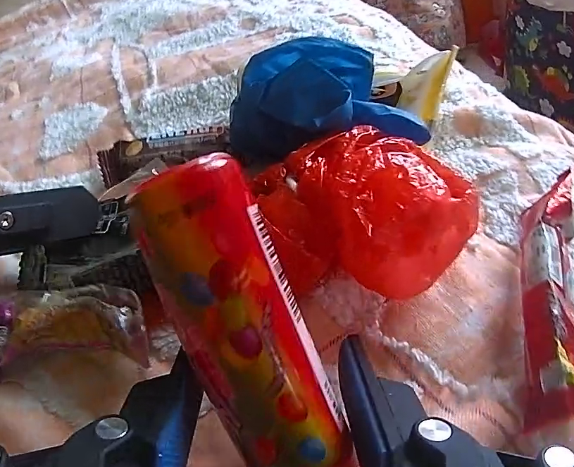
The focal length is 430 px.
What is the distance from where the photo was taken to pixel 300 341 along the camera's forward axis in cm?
9.2

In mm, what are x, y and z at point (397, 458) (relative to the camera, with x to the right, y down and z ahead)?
(21, 42, 71)

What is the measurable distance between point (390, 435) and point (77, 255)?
12.5 centimetres

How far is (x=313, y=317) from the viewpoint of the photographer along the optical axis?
6.02 inches

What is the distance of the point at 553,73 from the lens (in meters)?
0.837

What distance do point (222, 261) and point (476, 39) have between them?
1.545 meters

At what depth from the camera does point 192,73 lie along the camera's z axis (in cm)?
26.0

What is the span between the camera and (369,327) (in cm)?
15.0

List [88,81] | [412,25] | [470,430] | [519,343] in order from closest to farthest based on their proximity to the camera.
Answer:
[470,430] → [519,343] → [88,81] → [412,25]

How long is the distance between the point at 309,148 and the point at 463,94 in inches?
5.43

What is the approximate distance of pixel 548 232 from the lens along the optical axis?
0.455 feet

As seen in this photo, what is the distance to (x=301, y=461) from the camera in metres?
0.089

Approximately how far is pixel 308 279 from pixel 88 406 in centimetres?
9.3

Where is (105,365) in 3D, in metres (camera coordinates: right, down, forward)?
(-0.067, 0.049, 0.146)

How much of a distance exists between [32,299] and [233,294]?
0.102 meters

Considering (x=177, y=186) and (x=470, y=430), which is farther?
(x=470, y=430)

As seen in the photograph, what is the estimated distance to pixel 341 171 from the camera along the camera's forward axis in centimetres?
13.8

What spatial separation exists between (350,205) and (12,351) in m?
0.134

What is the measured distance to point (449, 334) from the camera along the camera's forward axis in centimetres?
14.3

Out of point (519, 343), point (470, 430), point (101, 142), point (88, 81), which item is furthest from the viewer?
point (88, 81)

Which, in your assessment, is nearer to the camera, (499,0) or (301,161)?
(301,161)

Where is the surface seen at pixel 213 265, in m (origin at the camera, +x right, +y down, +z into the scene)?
(-0.014, 0.006, 0.083)

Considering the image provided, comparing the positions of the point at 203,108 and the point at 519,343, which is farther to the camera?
the point at 203,108
